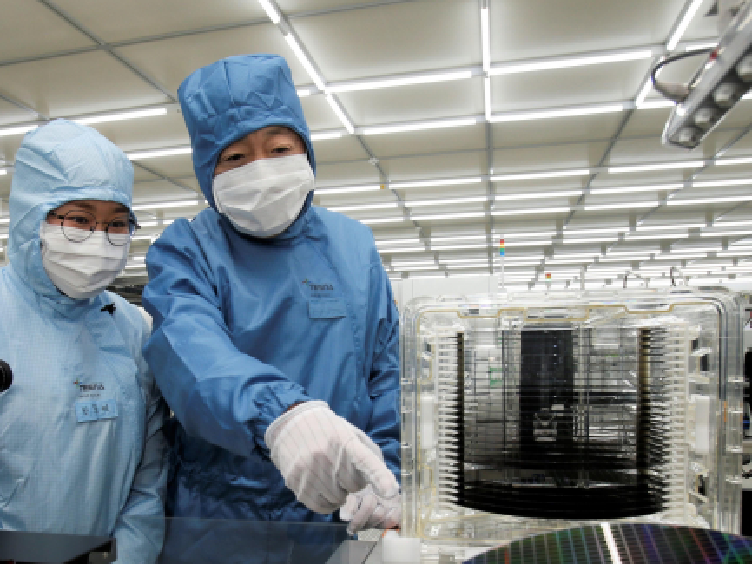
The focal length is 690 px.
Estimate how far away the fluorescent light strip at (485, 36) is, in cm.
392.3
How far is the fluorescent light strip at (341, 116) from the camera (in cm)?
514.5
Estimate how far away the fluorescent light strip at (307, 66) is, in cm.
421.9
